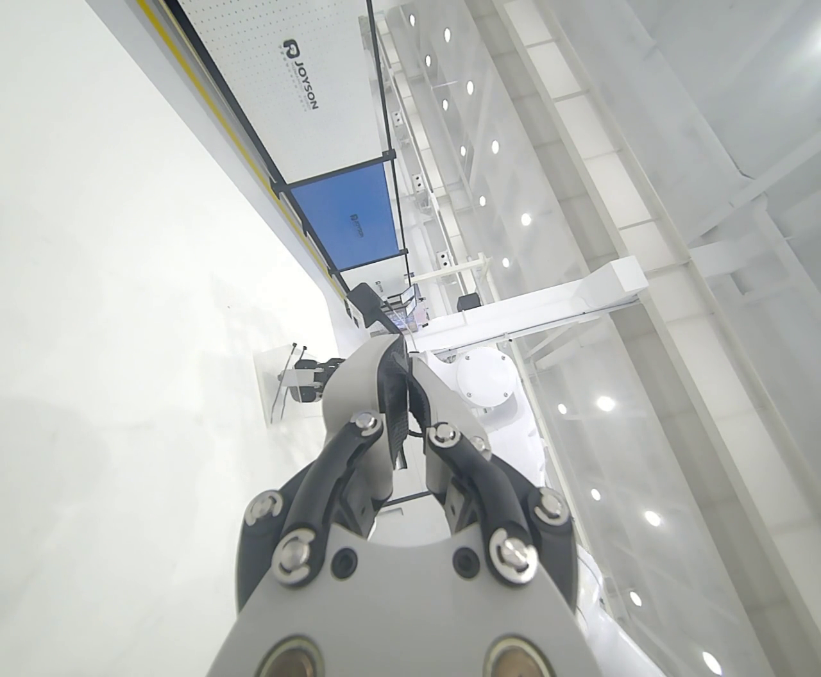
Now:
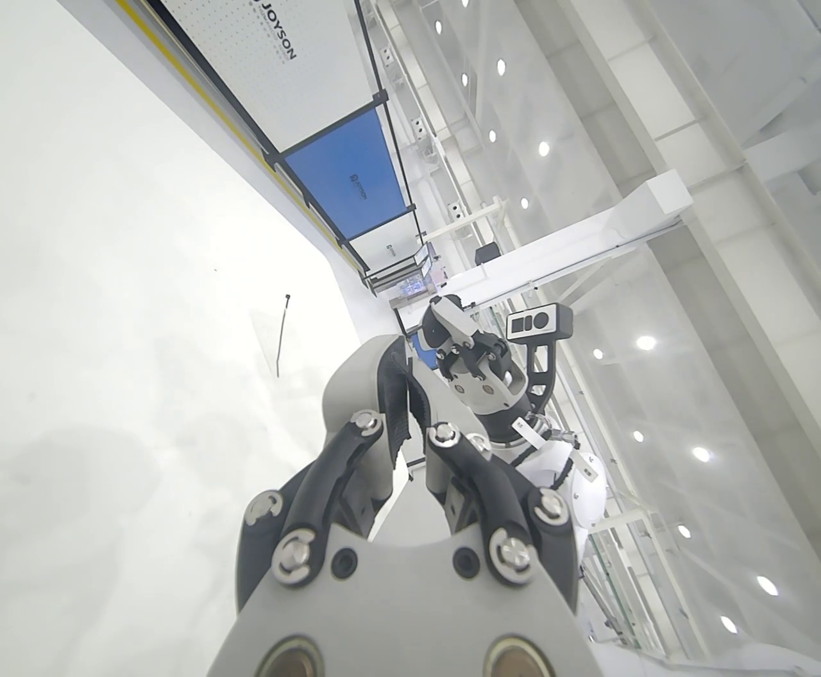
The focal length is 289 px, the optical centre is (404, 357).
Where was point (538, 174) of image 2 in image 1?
[519, 239]
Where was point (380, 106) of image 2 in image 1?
[387, 162]
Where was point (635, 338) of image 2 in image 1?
[596, 398]
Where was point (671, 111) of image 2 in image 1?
[632, 208]
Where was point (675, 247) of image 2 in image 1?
[634, 321]
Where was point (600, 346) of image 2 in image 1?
[564, 402]
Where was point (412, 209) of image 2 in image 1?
[404, 253]
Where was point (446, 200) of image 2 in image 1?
[436, 248]
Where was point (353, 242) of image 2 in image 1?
[343, 274]
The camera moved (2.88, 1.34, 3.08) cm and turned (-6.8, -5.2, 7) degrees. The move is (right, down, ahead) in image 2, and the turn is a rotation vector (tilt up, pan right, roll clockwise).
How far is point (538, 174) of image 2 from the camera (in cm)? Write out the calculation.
Same point in image 1: (519, 239)
Lens distortion: small
Corrected for the turn = (519, 239) rotated by (6.8, 5.2, -7) degrees = (540, 174)
Parallax in x = 540 - 538 = 2 px, too small to triangulate
Depth by eye ≈ 386.9 cm
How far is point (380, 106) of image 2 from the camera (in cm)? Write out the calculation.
Same point in image 1: (387, 162)
Lens distortion: small
Corrected for the turn = (387, 162) rotated by (6.8, 5.2, -7) degrees = (385, 111)
Parallax in x = 385 - 380 = 5 px, too small to triangulate
Depth by eye ≈ 192.7 cm
